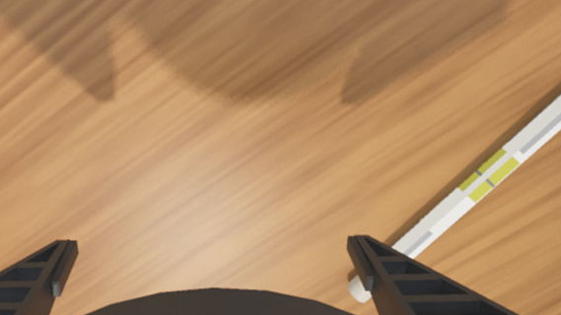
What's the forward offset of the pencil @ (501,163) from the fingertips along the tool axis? ~4.0cm
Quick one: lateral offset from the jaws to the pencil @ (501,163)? 10.7cm right
